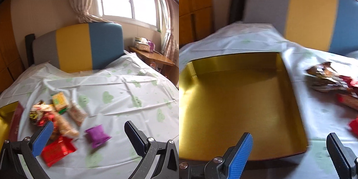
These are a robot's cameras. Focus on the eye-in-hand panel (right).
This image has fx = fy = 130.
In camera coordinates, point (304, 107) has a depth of 26 centimeters.
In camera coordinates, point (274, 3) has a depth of 88 centimeters.
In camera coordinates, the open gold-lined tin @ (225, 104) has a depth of 27 centimeters.
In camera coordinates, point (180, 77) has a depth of 28 centimeters.
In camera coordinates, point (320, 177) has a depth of 15 centimeters.
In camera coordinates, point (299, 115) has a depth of 18 centimeters.
